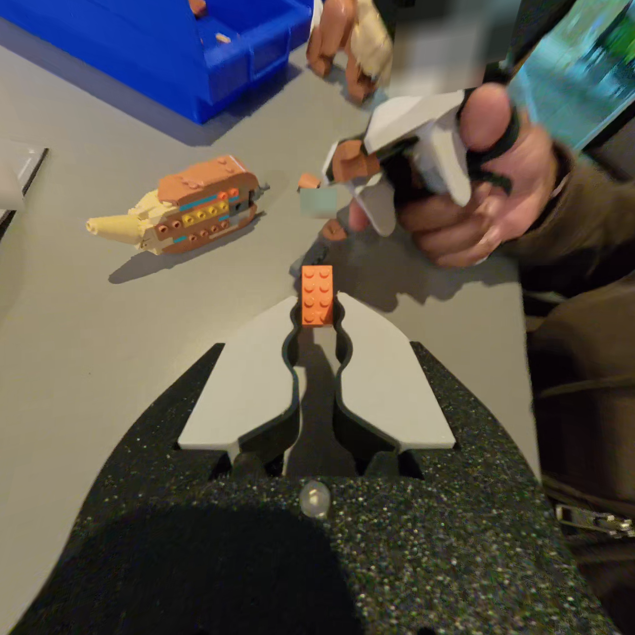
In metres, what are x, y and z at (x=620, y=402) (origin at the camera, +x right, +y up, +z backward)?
(0.189, -0.053, -0.166)

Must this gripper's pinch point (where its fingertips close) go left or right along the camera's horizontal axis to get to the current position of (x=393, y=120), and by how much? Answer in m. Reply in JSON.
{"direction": "right", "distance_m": 0.032}

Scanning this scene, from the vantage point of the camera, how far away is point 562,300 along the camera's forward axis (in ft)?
0.93

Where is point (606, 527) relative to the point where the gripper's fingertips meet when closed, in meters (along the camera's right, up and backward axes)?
(0.166, -0.129, -0.008)

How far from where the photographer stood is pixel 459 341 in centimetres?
21.4

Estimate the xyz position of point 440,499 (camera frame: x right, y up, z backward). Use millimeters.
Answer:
(23, -34, -50)

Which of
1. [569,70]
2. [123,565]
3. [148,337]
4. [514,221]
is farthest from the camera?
[569,70]

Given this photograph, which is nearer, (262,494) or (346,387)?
(262,494)

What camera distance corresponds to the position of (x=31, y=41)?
0.23m

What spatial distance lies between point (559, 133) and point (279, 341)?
14.727 ft

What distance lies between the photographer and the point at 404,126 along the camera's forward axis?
0.11 meters

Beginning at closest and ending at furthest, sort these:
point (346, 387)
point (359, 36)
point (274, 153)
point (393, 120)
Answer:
point (346, 387) → point (393, 120) → point (274, 153) → point (359, 36)

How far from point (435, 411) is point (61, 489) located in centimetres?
15.6

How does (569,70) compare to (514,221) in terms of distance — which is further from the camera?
(569,70)

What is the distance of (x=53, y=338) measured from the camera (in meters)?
0.14

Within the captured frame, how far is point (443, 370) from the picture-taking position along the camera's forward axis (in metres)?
0.08

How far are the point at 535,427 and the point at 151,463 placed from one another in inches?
10.46

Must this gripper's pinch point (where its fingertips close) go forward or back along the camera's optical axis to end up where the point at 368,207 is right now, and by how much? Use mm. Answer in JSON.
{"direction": "forward", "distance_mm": 21}

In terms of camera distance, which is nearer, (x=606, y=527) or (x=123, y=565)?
(x=123, y=565)

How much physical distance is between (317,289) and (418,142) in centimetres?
12.3

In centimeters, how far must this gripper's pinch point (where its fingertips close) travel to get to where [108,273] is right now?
12.8

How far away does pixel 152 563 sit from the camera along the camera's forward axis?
42 mm

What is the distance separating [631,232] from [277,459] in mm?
332

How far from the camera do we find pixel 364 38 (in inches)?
11.32

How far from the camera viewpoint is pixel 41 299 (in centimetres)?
14.5

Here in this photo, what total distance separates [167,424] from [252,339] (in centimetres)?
3.7

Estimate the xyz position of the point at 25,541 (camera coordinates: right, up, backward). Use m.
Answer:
(-0.116, -0.089, -0.105)
